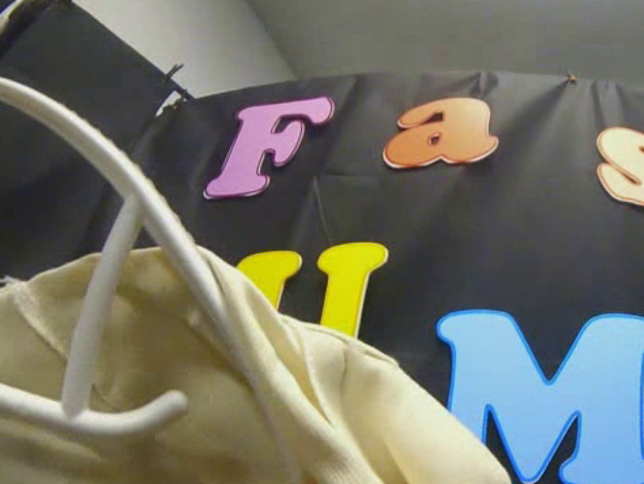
**Question:** More than 43 cm between the camera and the spot at pixel <587, 316>? (yes/no)
**Answer:** yes

**Question:** Find the distance between the spot at pixel <572, 316> and the camera.
**Answer:** roughly 54.9 cm

**Question:** The spot at pixel <624, 415> — depth?
**Answer:** roughly 43.9 cm

**Question:** I'd like to know the distance between the spot at pixel <587, 316> and the spot at pixel <624, 415>.
**Answer:** roughly 17.6 cm

**Question:** how far apart the spot at pixel <572, 316> and the spot at pixel <598, 182>
**Answer:** roughly 31.0 cm

**Question:** Which of the spot at pixel <531, 134> and the spot at pixel <296, 36> is the camera farther from?
**Answer:** the spot at pixel <296, 36>

**Question:** how far between the spot at pixel <550, 198> and the spot at pixel <531, 134>
**Answer:** roughly 18.9 cm

**Question:** What's the distance to the spot at pixel <550, 198> from the camera position?
**Answer:** roughly 67.9 cm

